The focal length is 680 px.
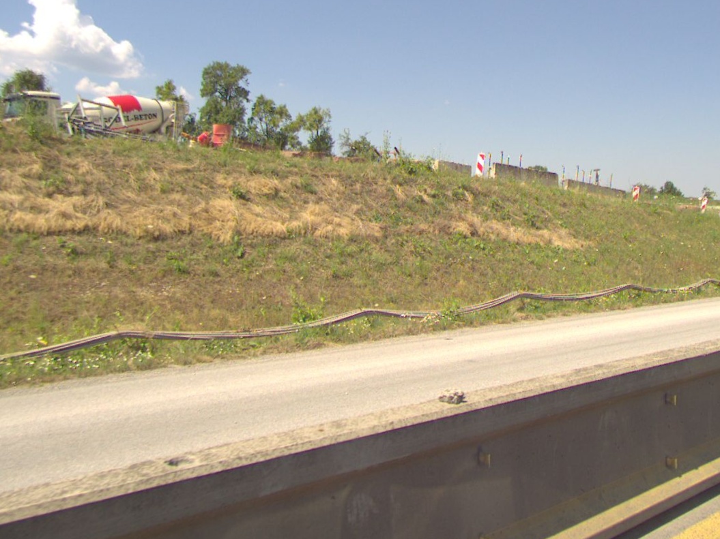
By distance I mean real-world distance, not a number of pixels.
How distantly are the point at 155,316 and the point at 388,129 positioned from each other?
12872mm

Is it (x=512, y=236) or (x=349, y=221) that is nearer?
(x=349, y=221)

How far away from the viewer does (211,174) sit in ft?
55.2

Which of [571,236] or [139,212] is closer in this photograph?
[139,212]

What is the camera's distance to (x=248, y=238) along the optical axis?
1459cm

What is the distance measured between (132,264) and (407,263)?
20.5ft

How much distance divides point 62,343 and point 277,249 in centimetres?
697

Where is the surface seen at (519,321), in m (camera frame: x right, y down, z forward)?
(2.73, 0.85, 11.47)

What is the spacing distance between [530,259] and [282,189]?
22.8 ft

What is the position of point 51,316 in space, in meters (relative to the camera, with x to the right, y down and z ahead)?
(-4.54, 0.66, 10.33)

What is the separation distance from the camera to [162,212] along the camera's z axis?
13974mm

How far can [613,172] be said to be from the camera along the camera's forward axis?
31.5 meters

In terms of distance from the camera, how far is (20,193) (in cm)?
1307

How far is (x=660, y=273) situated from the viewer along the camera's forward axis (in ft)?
66.8

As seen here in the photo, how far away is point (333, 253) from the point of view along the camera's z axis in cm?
1531

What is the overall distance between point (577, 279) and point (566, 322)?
289 inches

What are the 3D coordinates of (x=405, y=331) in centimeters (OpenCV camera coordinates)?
(70, 91, 1042)

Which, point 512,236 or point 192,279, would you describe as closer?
point 192,279

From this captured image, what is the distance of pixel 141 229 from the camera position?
1338cm

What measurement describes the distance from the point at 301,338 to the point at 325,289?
4.21 meters

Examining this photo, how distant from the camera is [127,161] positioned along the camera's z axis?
15.6m

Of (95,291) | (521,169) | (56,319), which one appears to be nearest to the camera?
(56,319)

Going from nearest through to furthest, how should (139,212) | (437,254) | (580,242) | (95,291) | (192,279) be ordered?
(95,291)
(192,279)
(139,212)
(437,254)
(580,242)
